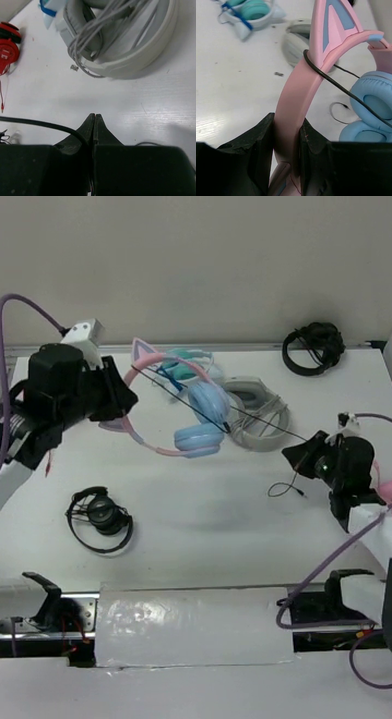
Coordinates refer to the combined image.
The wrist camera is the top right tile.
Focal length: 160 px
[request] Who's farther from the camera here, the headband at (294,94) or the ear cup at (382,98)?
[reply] The ear cup
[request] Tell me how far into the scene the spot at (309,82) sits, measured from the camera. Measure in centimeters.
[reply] 10.4 cm
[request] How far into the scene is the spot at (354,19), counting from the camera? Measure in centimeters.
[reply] 11.4 cm
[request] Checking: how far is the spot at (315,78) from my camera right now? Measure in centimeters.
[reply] 10.3 cm
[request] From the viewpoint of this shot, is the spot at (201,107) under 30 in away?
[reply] Yep
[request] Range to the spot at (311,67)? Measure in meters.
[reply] 0.104 m
